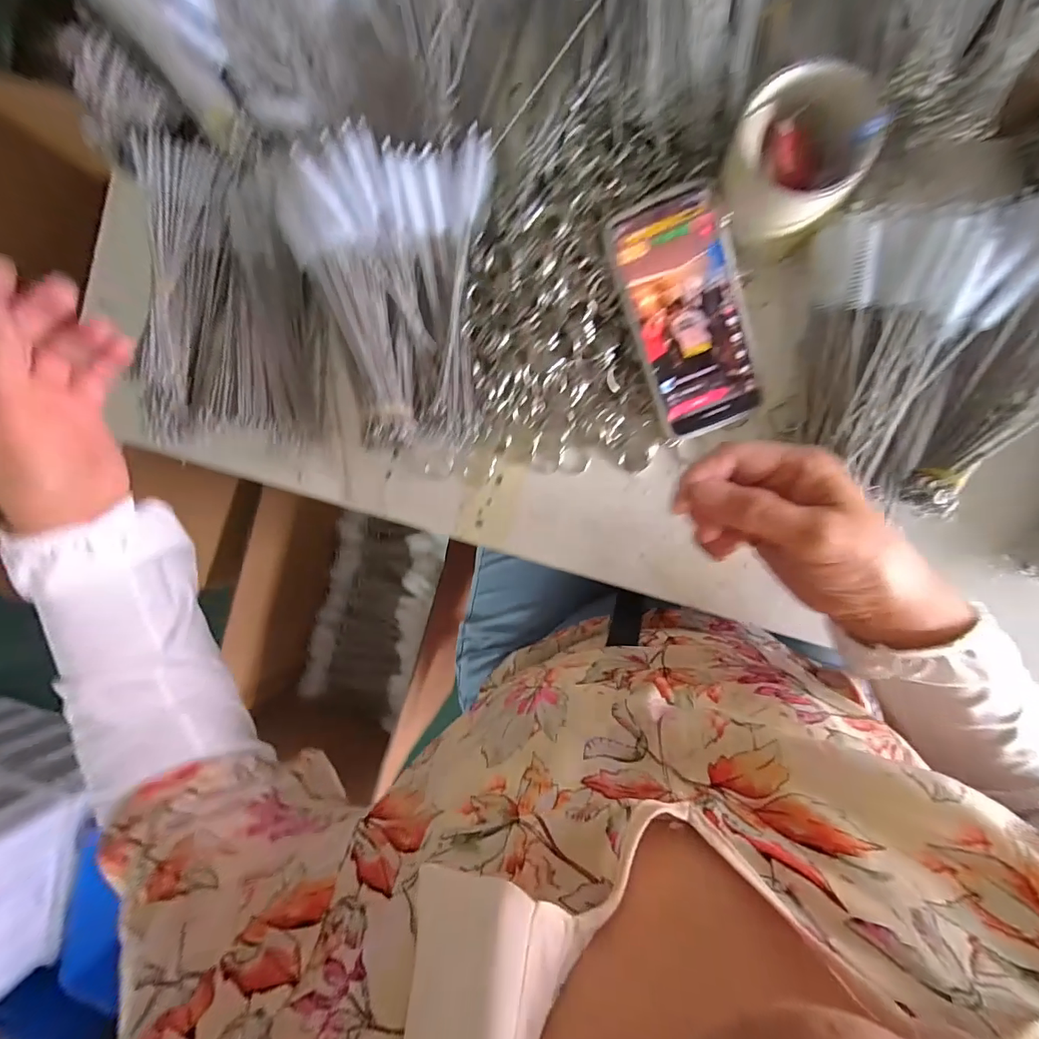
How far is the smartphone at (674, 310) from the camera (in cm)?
33.5
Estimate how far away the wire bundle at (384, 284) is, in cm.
34.7
